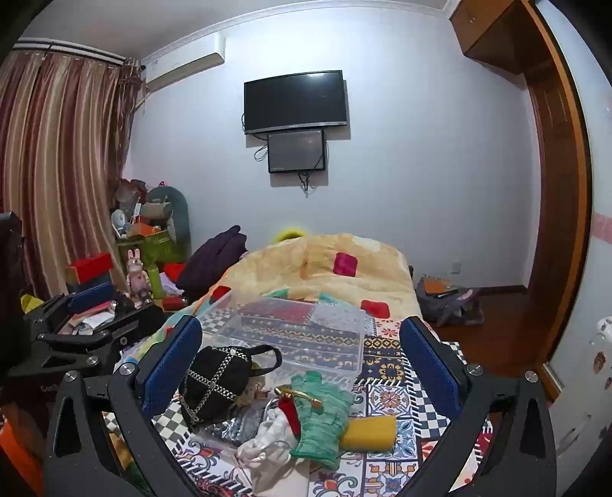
Find the depth of the surface at (424, 255).
A: 5.3 ft
B: 9.1 ft
-> A
Estimate depth: the surface at (243, 183).
A: 3.1 ft
B: 5.6 ft
-> B
how far away is the surface at (352, 308) from the camera in this shot
A: 3.6 ft
B: 2.1 ft
C: 1.2 ft
-> B
Say whether the surface at (164, 90) is located less than 10 ft from the camera that shot this.
A: Yes
B: No
-> A
Which is closer: the surface at (260, 257), the surface at (153, 148)?
A: the surface at (153, 148)
B: the surface at (260, 257)
-> B
Find the depth of the surface at (113, 142).
A: 2.5 ft
B: 5.0 ft
C: 1.8 ft
D: 3.5 ft
-> B
